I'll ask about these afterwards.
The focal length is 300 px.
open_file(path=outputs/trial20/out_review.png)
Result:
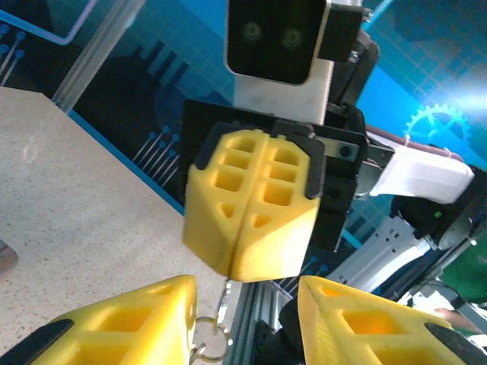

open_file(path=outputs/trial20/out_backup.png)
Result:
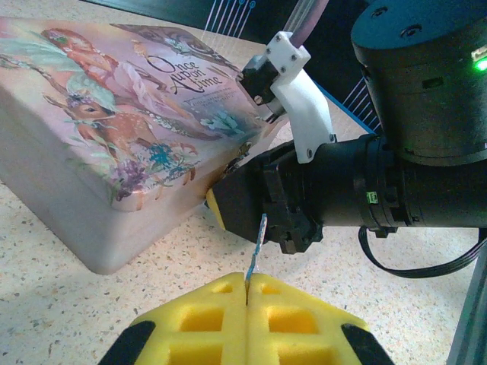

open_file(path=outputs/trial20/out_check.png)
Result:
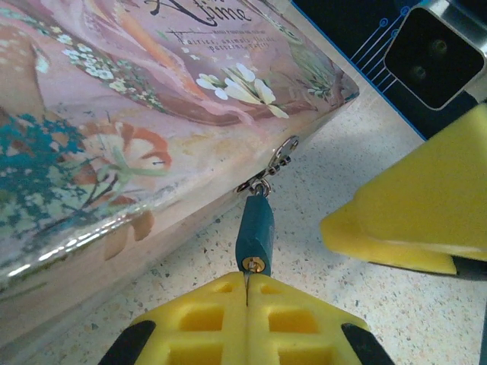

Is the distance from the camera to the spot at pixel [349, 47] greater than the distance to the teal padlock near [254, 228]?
Yes
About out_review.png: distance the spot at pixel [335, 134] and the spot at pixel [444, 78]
724 mm or so.
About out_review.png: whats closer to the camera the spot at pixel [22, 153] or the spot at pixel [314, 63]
The spot at pixel [314, 63] is closer.
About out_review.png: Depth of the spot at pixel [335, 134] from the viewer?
It's about 161 mm away.
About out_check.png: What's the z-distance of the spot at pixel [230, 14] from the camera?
It's about 145 mm away.
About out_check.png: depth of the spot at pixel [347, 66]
It's 606 mm away.
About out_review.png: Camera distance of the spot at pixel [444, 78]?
Around 700 mm.
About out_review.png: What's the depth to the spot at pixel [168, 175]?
About 832 mm from the camera.
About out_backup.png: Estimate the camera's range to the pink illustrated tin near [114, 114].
I'd estimate 185 mm.
